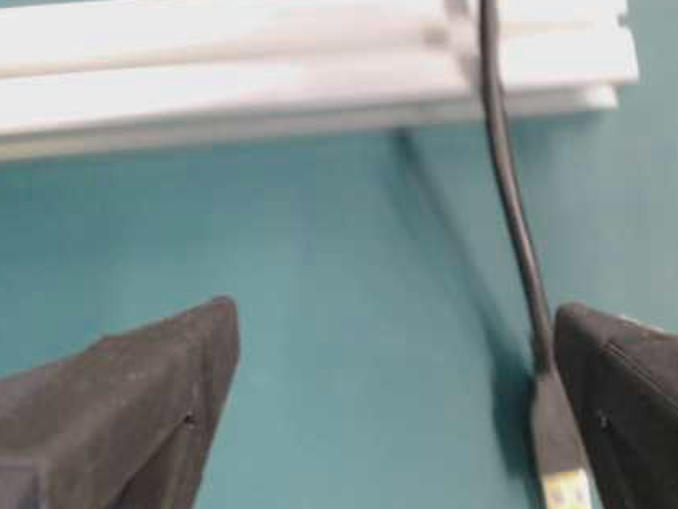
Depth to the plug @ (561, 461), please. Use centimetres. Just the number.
26.6

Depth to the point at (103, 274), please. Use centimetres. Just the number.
27.9

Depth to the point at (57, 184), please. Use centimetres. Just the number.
28.3

